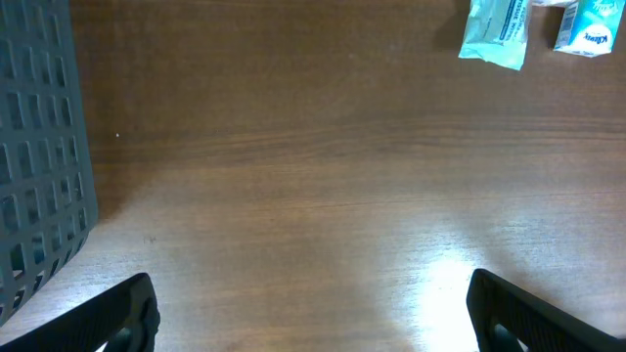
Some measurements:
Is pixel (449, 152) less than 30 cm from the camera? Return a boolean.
False

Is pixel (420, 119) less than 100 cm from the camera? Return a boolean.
True

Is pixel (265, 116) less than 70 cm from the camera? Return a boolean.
True

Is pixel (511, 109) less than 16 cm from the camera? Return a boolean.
False

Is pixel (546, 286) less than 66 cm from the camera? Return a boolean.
True

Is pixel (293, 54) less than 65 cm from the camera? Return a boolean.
True

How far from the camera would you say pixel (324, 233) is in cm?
Approx. 40.1 cm

